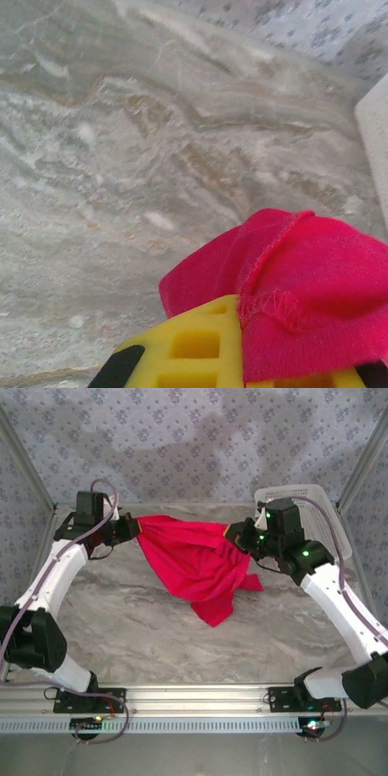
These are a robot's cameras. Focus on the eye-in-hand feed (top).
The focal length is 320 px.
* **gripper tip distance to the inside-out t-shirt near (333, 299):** 3 cm
